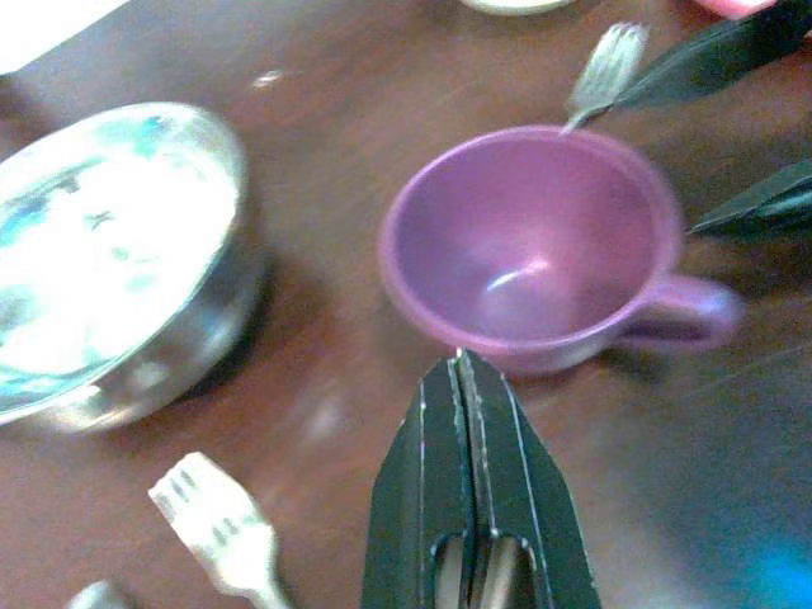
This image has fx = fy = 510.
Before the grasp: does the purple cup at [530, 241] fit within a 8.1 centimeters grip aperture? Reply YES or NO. NO
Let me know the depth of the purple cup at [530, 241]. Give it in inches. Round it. 9 inches
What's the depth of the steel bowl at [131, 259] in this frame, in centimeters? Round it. 26 centimeters
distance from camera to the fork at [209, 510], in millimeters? 213 millimeters
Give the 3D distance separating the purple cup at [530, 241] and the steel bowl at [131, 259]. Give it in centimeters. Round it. 20 centimeters
